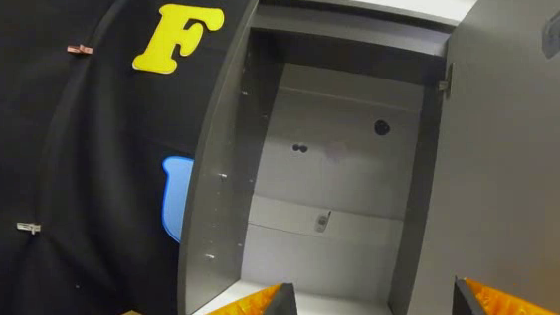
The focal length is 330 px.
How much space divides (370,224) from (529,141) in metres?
0.550

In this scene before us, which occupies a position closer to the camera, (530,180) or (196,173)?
(530,180)

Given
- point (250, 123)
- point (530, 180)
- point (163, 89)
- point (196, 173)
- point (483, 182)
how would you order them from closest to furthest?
point (530, 180)
point (483, 182)
point (196, 173)
point (250, 123)
point (163, 89)

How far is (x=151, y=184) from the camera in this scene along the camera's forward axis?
0.900 meters

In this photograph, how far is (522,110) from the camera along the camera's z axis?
0.202 metres

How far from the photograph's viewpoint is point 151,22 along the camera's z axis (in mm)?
972

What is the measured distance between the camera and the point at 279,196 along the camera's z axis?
74.4cm

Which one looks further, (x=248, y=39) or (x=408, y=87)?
(x=408, y=87)

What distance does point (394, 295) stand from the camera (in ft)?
2.006

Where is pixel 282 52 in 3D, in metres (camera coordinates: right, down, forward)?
(-0.003, -0.266, 0.685)

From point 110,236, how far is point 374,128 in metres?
0.859

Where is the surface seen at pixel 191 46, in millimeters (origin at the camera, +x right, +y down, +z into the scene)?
(-313, -400, 971)

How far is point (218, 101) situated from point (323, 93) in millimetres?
369

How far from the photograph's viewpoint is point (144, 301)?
85.6 cm

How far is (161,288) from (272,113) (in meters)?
0.682

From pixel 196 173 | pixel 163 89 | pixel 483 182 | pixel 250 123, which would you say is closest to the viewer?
pixel 483 182

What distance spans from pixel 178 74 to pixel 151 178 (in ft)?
1.203

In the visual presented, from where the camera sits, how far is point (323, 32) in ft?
1.603

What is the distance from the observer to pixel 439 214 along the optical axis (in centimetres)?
36.8

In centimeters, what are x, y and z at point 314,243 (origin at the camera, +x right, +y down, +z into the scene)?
(7.2, 22.7, 71.3)

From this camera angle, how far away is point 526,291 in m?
0.150

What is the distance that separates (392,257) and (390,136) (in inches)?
13.13

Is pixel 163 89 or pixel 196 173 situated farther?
pixel 163 89
